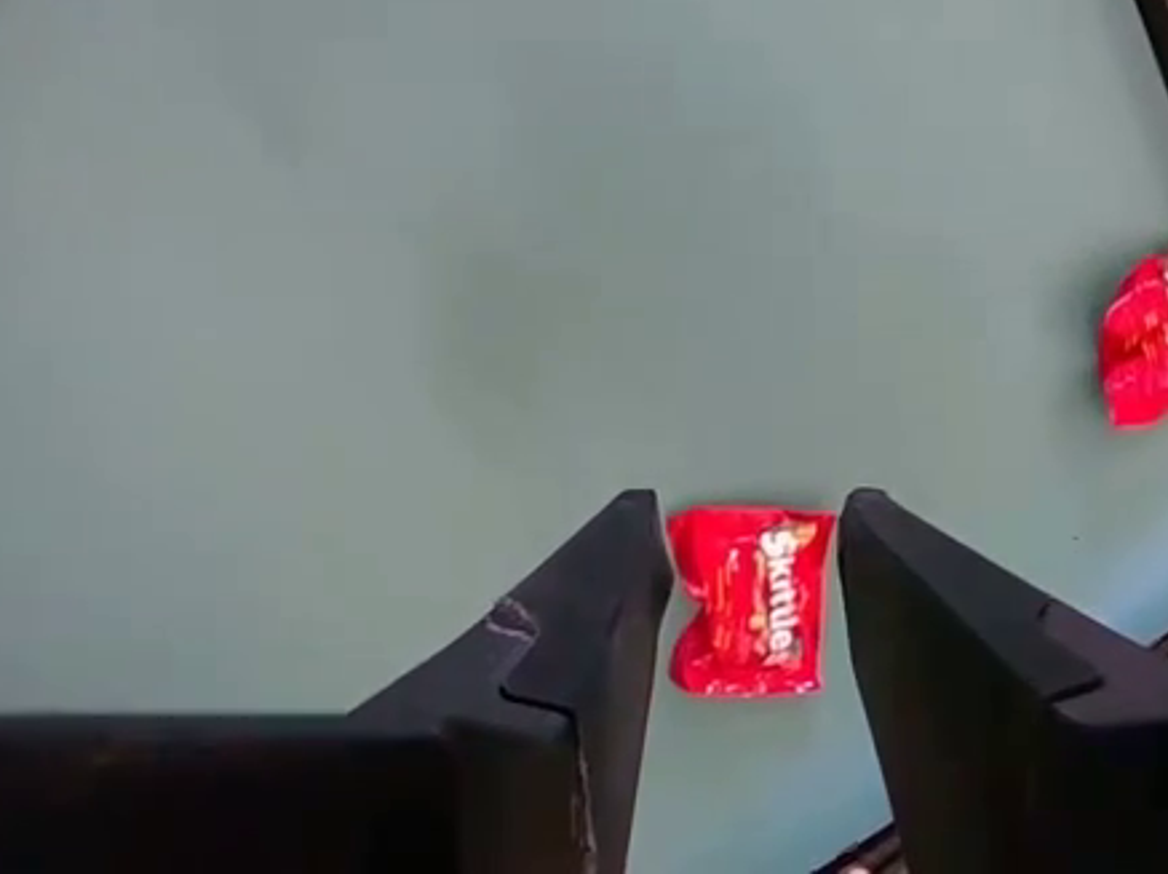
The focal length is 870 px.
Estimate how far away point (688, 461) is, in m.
0.349
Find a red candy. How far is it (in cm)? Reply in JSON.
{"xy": [1163, 343], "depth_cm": 38.2}
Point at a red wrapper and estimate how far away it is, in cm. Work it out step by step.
Position in the image: (749, 549)
Edge pixels: (751, 509), (751, 696)
Span in pixels = 696 - 509 = 187 px
Physical span ≈ 7.9 cm
Distance = focal length × physical span / span in pixels = 870 × 7.9 / 187 = 36.8 cm
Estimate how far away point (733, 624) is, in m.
0.352
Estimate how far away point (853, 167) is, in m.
0.346
